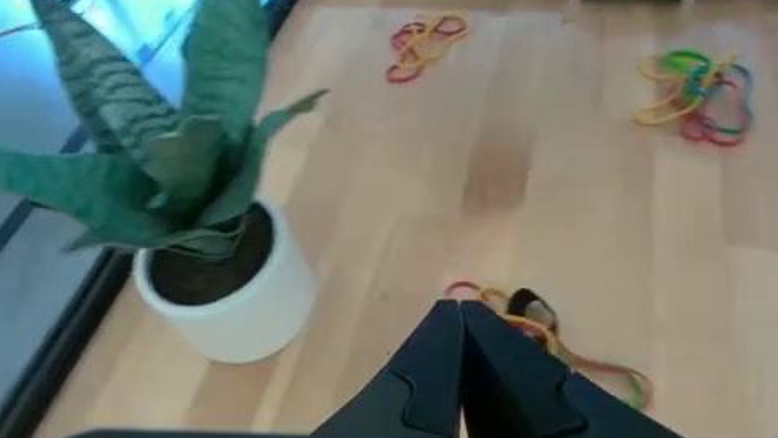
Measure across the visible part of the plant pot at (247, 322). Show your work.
Physical size ≈ 9.2 cm
Edge pixels: (166, 319), (304, 261)
Size in pixels = sqrt((304 - 166)^2 + (319 - 261)^2) = 150 px
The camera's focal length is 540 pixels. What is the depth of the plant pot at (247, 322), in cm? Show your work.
Distance from the camera = focal length * physical size / size in pixels = 540 * 9.2 / 150 = 33.1 cm
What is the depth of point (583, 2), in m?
0.548
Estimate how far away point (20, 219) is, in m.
1.793
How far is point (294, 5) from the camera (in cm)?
61.9
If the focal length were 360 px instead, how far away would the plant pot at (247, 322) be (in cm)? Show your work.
Distance from the camera = focal length * physical size / size in pixels = 360 * 9.2 / 150 = 22.1 cm
